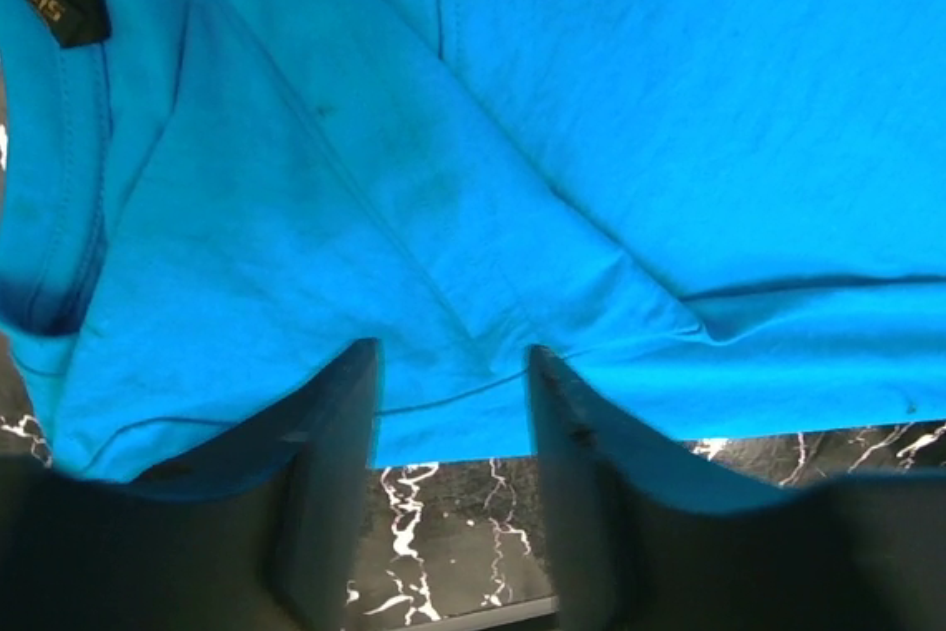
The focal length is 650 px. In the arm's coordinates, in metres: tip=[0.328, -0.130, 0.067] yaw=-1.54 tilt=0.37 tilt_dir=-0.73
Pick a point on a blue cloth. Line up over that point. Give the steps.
Blue cloth: pixel (648, 123)
Where the gripper would land: (411, 246)
Error right in the picture ≈ 0.071 m
Error up in the picture ≈ 0.031 m
Picture right, in the arm's axes = (cos(yaw), sin(yaw)) = (cos(-1.54), sin(-1.54)) = (0.031, -1.000)
Picture up, in the arm's axes = (-sin(yaw), cos(yaw)) = (1.000, 0.031)
Move = error right × picture right + error up × picture up = 0.071 × (0.031, -1.000) + 0.031 × (1.000, 0.031) = (0.033, -0.070) m
New position = tip + move = (0.328, -0.130) + (0.033, -0.070) = (0.361, -0.200) m
Distance to move = √(0.033² + (-0.070)²) = 0.077 m
Lined up to begin with (within 0.02 m)? 0.077 ≥ 0.02, so no
